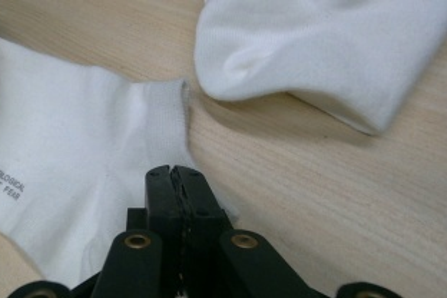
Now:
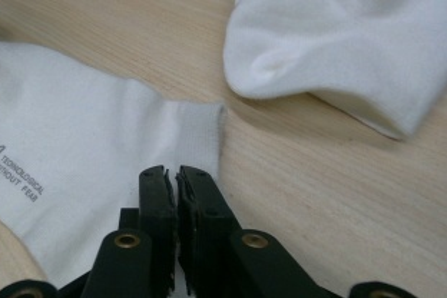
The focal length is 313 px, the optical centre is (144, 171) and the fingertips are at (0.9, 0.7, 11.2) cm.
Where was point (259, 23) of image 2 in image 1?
[229, 21]
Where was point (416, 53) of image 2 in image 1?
[386, 46]
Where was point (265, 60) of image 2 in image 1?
[237, 60]
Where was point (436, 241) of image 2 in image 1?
[410, 238]
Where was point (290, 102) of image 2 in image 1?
[264, 101]
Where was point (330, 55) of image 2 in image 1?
[300, 52]
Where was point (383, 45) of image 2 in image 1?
[353, 38]
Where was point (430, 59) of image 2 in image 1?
[401, 51]
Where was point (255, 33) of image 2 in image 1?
[226, 32]
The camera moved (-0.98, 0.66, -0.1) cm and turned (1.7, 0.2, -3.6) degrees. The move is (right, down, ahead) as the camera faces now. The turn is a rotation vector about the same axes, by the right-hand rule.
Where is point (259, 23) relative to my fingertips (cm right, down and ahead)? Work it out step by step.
In image 1: (229, 21)
Lens distortion: small
Without the rotation = (229, 21) rotated by (-1.7, -0.2, 3.6) degrees = (236, 38)
Parallax in x = 236 - 259 = -23 px
Pixels from centre = 236 - 144 = 92 px
Depth = (focal length * move right - pixels from centre * move ahead) / parallax = (313 * (-0.98) - 92 * (-0.1)) / (-23) = (-306.74 - (-9.2)) / (-23) = -297.54 / (-23) = 12.9 cm
Right of the camera = (x - centre x) * depth / focal length = (259 - 144) * 12.9 / 313 = 4.7 cm
Down from the camera = (y - centre y) * depth / focal length = (23 - 171) * 12.9 / 313 = -6.1 cm
Offset = (right, down, depth) - fingertips = (4.7, -6.1, 12.9) - (0.9, 0.7, 11.2) = (3.8, -6.8, 1.7) cm
If I closed now, would that point be between the fingertips? no
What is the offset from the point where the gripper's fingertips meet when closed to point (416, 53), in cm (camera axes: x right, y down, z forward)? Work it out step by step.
In image 1: (386, 46)
Lens distortion: small
Without the rotation = (386, 46) rotated by (-1.7, -0.2, 3.6) degrees = (389, 72)
Parallax in x = 389 - 416 = -27 px
Pixels from centre = 389 - 144 = 245 px
Depth = (focal length * move right - pixels from centre * move ahead) / parallax = (313 * (-0.98) - 245 * (-0.1)) / (-27) = (-306.74 - (-24.5)) / (-27) = -282.24 / (-27) = 10.5 cm
Right of the camera = (x - centre x) * depth / focal length = (416 - 144) * 10.5 / 313 = 9.1 cm
Down from the camera = (y - centre y) * depth / focal length = (53 - 171) * 10.5 / 313 = -4.0 cm
Offset = (right, down, depth) - fingertips = (9.1, -4.0, 10.5) - (0.9, 0.7, 11.2) = (8.2, -4.7, -0.7) cm
If I closed now, would that point be between the fingertips? no
